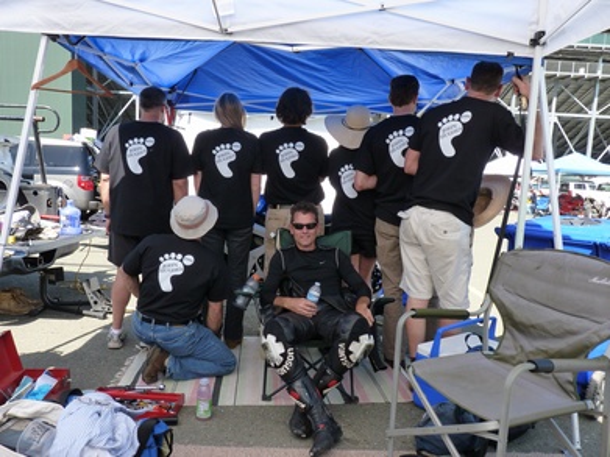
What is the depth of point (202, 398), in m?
2.23
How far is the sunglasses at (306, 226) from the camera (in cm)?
274.0
